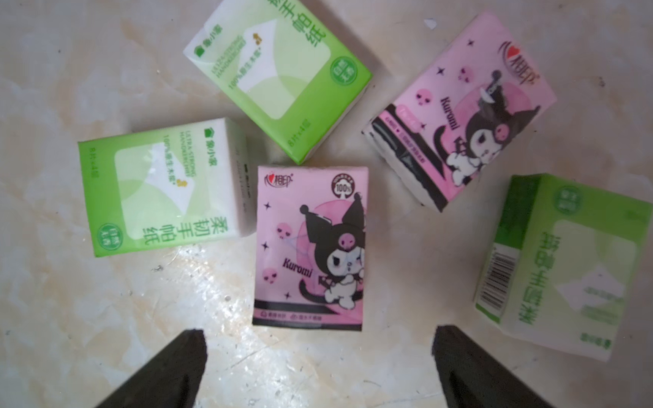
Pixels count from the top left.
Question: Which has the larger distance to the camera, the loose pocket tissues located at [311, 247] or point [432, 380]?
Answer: Point [432, 380], I'd say.

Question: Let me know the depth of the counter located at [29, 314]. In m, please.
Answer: It's 0.142 m away.

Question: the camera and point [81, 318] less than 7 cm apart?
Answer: No

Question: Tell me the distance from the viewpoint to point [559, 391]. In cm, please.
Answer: Close to 15.3 cm.

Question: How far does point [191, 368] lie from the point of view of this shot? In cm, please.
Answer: Roughly 9.1 cm from the viewpoint.

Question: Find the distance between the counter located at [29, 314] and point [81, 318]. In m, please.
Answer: Around 0.032 m, point to point.

